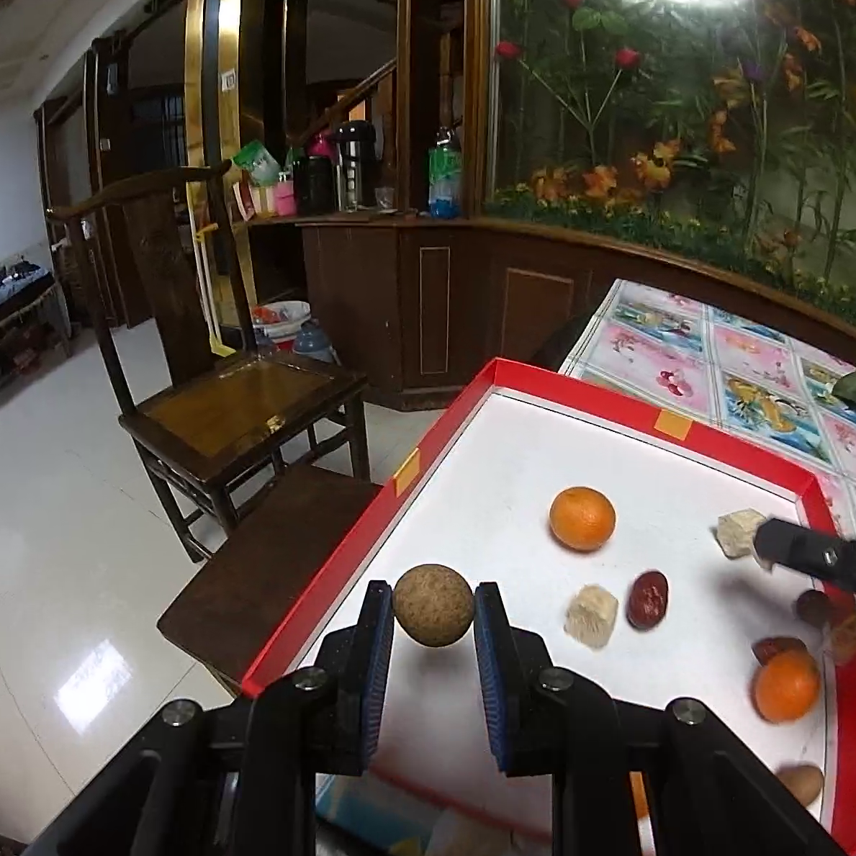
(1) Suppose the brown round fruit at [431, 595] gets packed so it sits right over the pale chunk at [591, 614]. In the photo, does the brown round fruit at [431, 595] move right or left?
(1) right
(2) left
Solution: (1) right
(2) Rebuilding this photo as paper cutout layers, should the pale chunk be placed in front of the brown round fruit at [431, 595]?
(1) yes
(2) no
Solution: (2) no
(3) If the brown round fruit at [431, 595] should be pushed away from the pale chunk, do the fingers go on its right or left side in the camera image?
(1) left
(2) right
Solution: (2) right
